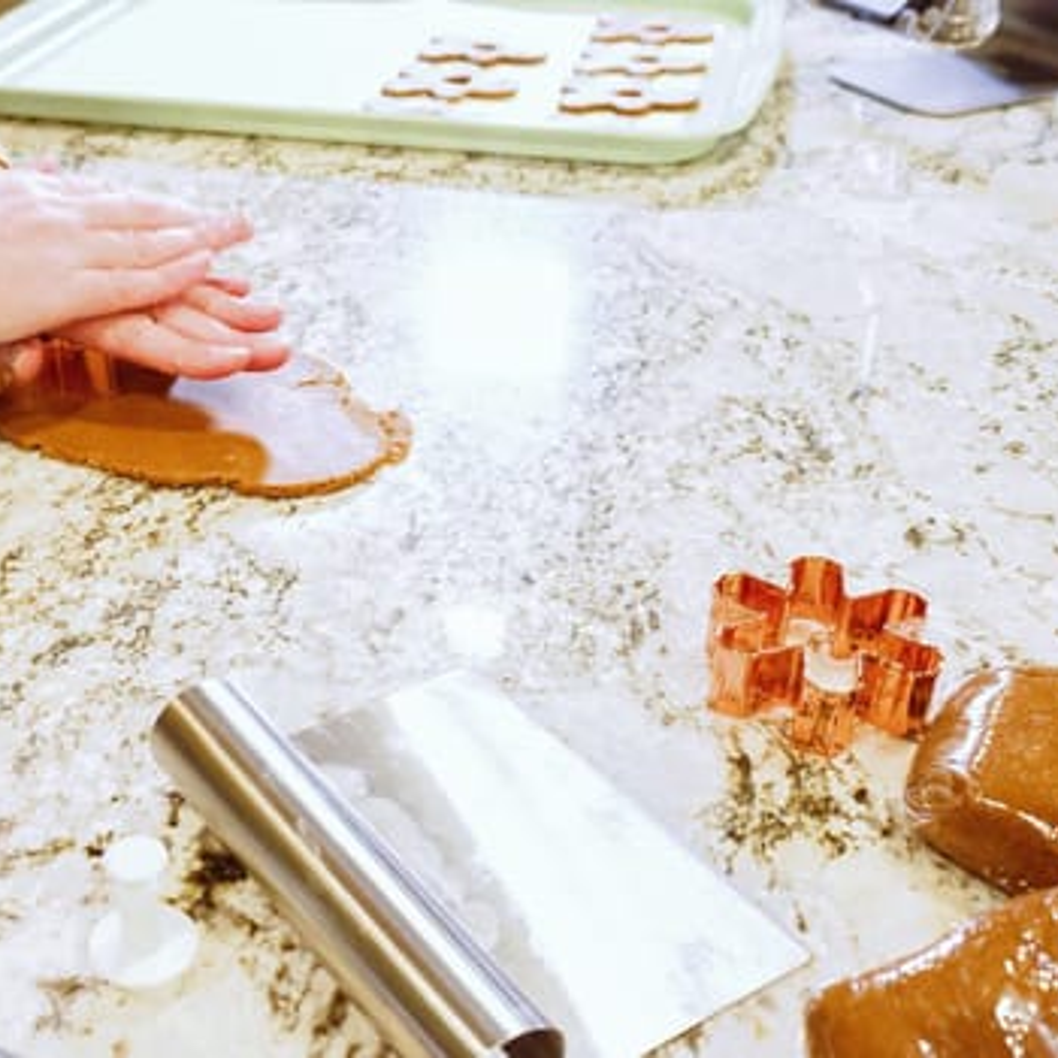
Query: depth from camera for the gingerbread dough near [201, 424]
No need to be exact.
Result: 38 inches.
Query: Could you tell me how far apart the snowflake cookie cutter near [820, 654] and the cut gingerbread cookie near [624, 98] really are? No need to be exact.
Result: 20 inches.
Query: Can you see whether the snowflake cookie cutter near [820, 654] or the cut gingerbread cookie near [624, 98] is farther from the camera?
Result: The cut gingerbread cookie.
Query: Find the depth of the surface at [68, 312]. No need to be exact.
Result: 38 inches.
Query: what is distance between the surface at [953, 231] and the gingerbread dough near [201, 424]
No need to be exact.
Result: 16 inches.
